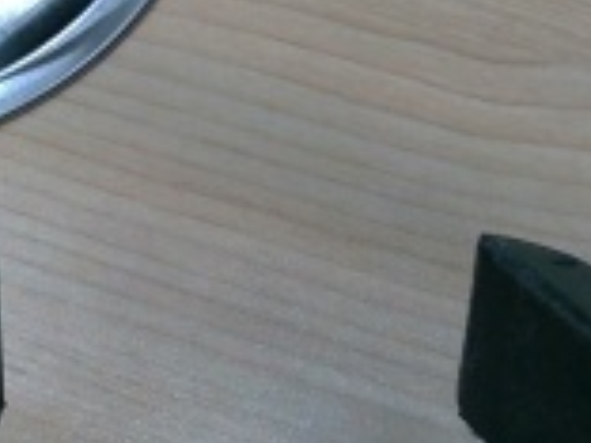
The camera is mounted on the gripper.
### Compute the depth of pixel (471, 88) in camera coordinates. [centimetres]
17.2cm

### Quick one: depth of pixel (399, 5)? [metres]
0.182m

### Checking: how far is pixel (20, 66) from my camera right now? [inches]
6.5in

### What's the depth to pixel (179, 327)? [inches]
5.7in

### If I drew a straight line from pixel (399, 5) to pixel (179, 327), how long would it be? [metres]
0.086m

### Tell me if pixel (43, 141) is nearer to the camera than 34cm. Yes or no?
yes

